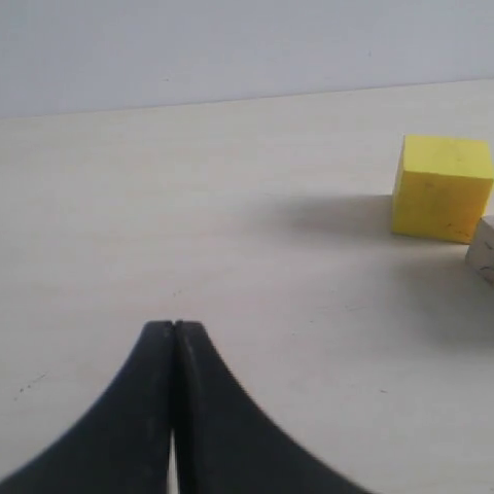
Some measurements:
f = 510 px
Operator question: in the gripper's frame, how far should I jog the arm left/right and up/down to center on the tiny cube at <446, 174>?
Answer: right by 0.195 m; down by 0.024 m
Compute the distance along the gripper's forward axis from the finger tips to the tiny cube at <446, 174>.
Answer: around 0.256 m
